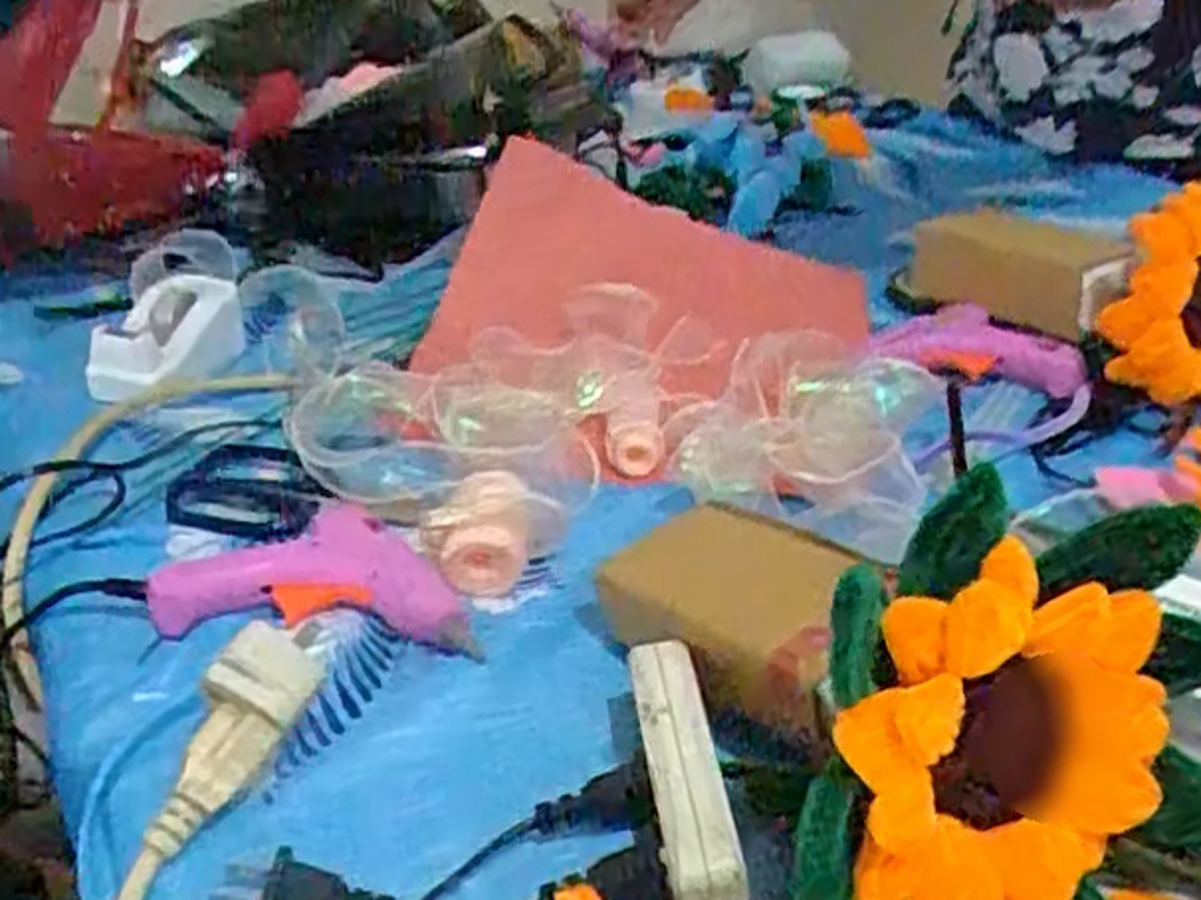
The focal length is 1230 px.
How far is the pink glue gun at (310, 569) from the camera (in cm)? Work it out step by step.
Endpoints: (146, 580), (464, 599)
True size ≈ 13.8 cm
Apparent size = √((464 − 146)² + (599 − 580)²) = 319 px
Distance = focal length × true size ÷ apparent size = 1230 × 13.8 ÷ 319 = 53.2 cm
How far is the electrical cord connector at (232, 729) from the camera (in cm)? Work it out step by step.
Endpoints: (302, 623), (144, 849)
True size ≈ 9.6 cm
Apparent size = √((302 − 144)² + (849 − 623)²) = 276 px
Distance = focal length × true size ÷ apparent size = 1230 × 9.6 ÷ 276 = 42.8 cm
